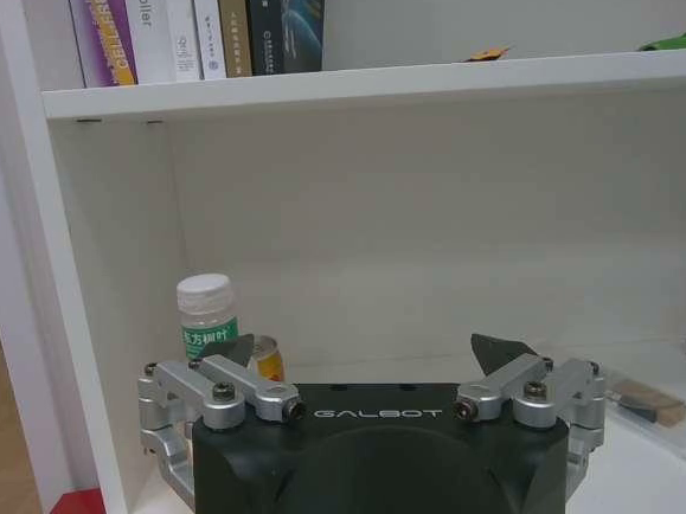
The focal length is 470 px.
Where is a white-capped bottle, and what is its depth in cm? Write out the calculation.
Position in the image: (207, 316)
Edges: (180, 319), (234, 310)
Size in the image = sqrt((234 - 180)^2 + (319 - 310)^2) = 55 px
Actual size: about 3.8 cm
Depth = focal length * actual size / size in the image = 470 * 3.8 / 55 = 32.5 cm
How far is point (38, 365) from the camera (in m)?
0.62
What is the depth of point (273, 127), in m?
0.55
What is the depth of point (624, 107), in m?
0.55
